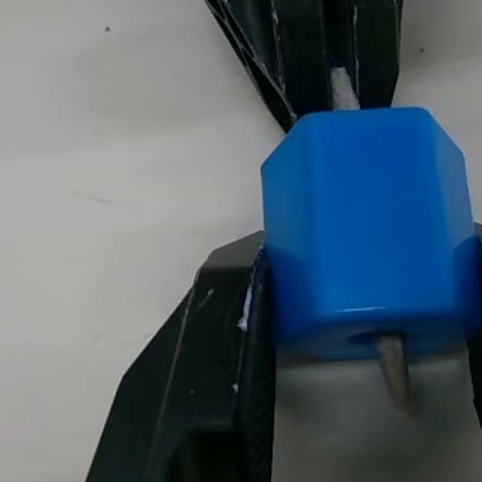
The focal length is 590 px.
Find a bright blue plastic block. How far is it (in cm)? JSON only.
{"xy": [371, 235], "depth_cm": 7.5}
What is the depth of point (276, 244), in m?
0.085
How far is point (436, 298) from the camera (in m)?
0.071
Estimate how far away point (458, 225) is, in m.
0.079
